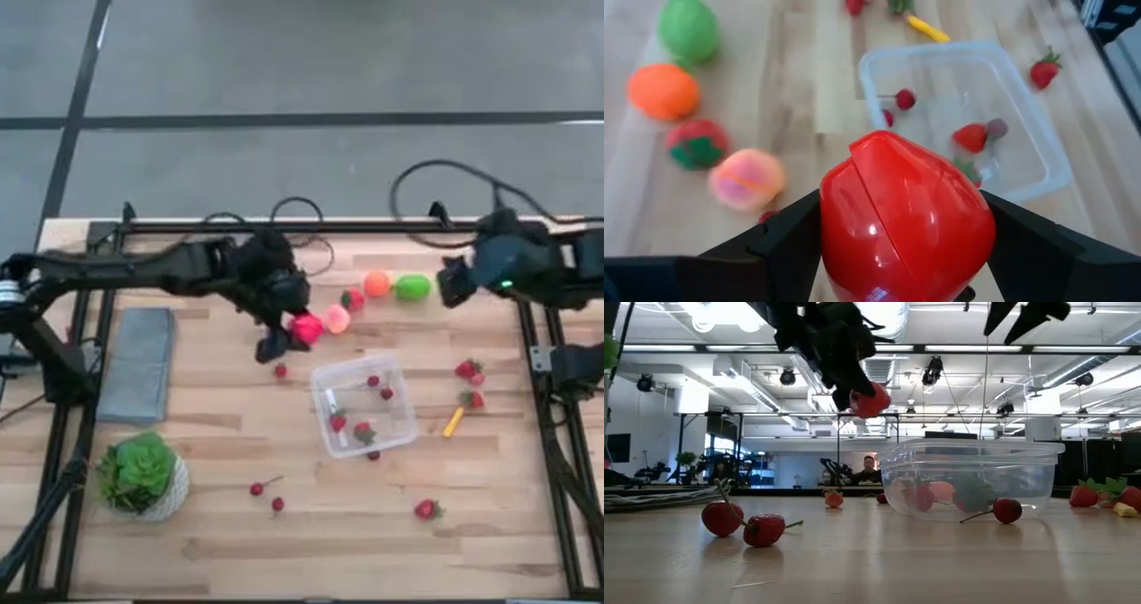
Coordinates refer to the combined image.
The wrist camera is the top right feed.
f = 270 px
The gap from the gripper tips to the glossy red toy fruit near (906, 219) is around 3.2 centimetres.
